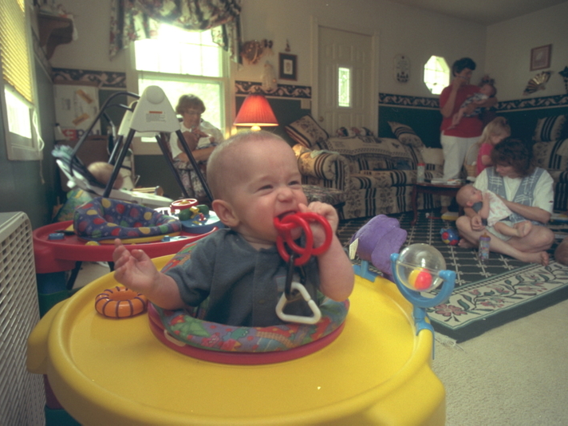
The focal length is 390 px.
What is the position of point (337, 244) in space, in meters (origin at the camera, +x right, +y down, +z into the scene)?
(0.10, 0.06, 0.72)

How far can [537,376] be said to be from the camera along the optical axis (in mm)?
1400

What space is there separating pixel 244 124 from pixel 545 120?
4474mm

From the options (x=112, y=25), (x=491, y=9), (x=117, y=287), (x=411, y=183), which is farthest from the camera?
(x=491, y=9)

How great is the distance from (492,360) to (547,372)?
18 cm

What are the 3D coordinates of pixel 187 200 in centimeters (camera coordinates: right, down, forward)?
(-52, -7, 214)

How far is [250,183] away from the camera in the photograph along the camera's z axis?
0.73m

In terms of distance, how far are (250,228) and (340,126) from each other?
197 inches

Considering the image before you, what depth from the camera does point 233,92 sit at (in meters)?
4.63

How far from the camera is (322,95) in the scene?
211 inches

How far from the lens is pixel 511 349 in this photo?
1.58 m

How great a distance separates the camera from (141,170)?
4264mm

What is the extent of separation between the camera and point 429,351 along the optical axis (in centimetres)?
68

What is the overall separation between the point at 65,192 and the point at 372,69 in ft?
14.3

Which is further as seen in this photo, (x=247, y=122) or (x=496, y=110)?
(x=496, y=110)

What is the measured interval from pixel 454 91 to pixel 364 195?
1.92m

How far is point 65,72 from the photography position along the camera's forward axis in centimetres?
378

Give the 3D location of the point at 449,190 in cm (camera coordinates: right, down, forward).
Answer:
(157, -22, 376)

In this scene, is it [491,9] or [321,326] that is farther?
[491,9]

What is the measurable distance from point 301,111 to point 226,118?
41.4 inches

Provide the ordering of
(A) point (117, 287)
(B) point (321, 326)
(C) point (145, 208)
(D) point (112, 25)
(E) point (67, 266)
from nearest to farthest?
(B) point (321, 326), (A) point (117, 287), (E) point (67, 266), (C) point (145, 208), (D) point (112, 25)

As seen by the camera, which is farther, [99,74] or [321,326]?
[99,74]

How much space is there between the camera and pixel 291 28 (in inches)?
194
